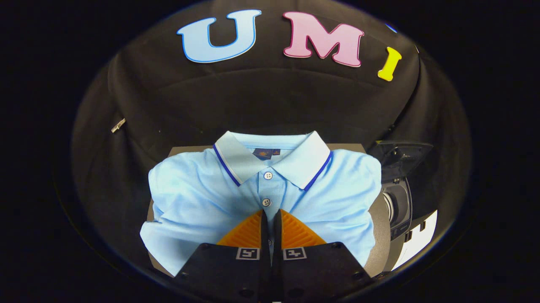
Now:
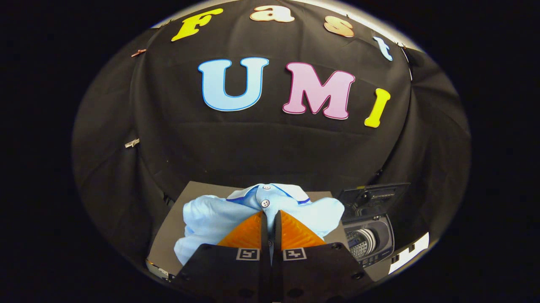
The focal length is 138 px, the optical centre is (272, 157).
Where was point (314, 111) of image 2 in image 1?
[322, 55]
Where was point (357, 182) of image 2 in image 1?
[369, 136]
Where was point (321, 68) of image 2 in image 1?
[324, 19]
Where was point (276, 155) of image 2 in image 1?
[280, 105]
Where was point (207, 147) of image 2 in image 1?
[199, 105]
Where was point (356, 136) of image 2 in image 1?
[370, 87]
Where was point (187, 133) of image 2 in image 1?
[174, 96]
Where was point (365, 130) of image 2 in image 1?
[379, 81]
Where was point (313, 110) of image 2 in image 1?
[321, 54]
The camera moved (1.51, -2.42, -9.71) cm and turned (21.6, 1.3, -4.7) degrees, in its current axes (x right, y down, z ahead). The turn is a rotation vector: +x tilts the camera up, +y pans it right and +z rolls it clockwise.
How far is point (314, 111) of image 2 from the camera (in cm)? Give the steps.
Same point in image 1: (322, 55)
Lens distortion: too large to triangulate
Depth by eye ≈ 63.0 cm
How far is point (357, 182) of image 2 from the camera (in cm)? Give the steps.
Same point in image 1: (369, 136)
Lens distortion: too large to triangulate
Depth by eye ≈ 95.4 cm
